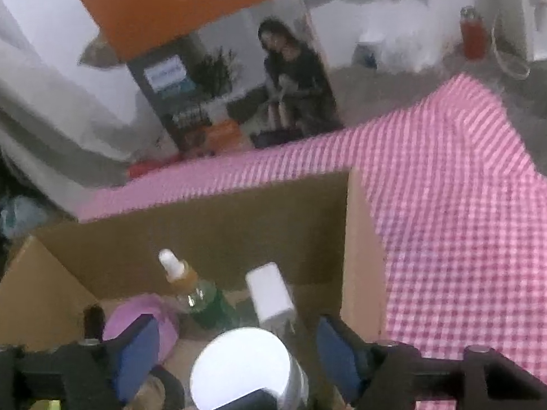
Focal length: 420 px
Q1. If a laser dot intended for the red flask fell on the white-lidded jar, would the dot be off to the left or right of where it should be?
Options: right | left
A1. left

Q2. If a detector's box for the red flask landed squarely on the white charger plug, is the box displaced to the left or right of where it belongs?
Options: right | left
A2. left

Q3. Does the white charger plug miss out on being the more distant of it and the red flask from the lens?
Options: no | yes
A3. yes

